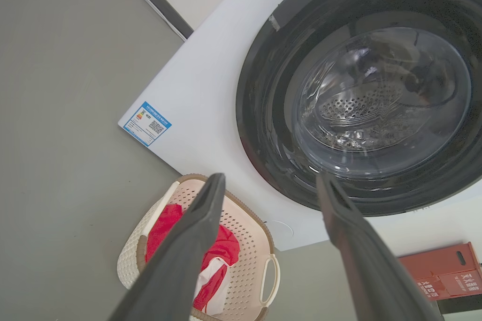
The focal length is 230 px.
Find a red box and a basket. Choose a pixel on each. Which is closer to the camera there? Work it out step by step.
Red box: pixel (444, 272), depth ~ 122.6 cm
Basket: pixel (251, 246), depth ~ 58.1 cm
Depths: 58.1 < 122.6
Closer: basket
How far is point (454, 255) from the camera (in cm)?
125.9
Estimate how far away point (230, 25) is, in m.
0.36
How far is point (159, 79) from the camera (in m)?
0.44
